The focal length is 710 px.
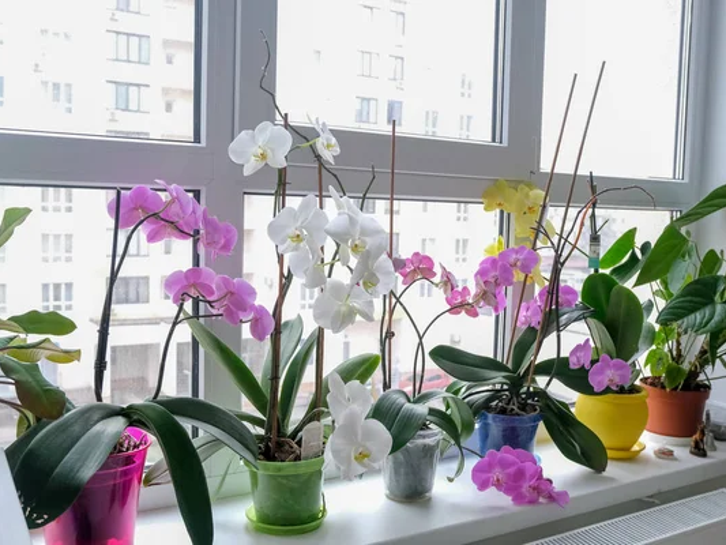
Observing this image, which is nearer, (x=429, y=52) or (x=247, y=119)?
(x=247, y=119)

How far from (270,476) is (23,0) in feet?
2.77

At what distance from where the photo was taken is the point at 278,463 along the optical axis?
1.08 metres

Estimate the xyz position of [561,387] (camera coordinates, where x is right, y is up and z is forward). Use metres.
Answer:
(0.52, -0.30, 1.86)

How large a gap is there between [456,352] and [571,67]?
2.70 ft

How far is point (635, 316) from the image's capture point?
145cm

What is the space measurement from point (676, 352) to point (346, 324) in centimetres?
106

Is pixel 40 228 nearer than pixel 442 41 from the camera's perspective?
Yes

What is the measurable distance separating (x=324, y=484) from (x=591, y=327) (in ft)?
2.05

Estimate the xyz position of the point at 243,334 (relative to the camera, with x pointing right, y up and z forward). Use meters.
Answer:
(-0.23, -0.12, 1.35)

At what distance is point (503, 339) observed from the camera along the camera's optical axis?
5.56 ft

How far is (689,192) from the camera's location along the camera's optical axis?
6.38ft

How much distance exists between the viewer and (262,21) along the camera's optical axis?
4.14 ft

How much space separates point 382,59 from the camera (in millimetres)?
1490

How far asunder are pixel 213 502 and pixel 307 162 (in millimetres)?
639

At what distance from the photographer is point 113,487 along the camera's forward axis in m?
0.95

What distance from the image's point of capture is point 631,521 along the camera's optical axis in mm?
1343

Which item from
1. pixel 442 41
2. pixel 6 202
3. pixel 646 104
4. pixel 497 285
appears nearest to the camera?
pixel 6 202

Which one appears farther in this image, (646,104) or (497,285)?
(646,104)

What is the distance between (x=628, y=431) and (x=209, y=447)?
3.02ft

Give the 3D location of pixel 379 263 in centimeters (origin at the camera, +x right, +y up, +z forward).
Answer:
(2, 1, 96)

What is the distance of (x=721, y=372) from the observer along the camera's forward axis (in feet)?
6.10

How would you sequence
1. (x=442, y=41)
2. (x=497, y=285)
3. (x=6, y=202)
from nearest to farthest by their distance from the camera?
(x=6, y=202) → (x=497, y=285) → (x=442, y=41)
